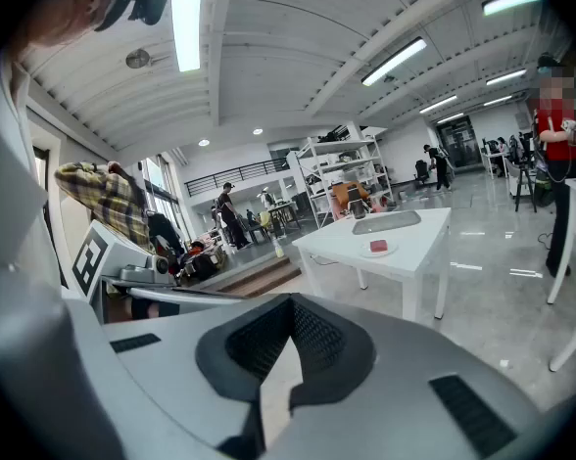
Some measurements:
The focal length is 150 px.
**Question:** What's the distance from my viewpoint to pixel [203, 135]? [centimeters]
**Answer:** 212 cm

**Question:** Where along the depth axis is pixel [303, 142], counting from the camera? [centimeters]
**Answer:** 534 cm

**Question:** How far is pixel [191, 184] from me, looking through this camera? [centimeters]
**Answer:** 520 cm

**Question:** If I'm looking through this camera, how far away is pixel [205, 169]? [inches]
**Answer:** 204 in

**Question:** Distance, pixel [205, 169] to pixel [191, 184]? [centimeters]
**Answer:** 81 cm

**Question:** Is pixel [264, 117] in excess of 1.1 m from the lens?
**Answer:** Yep

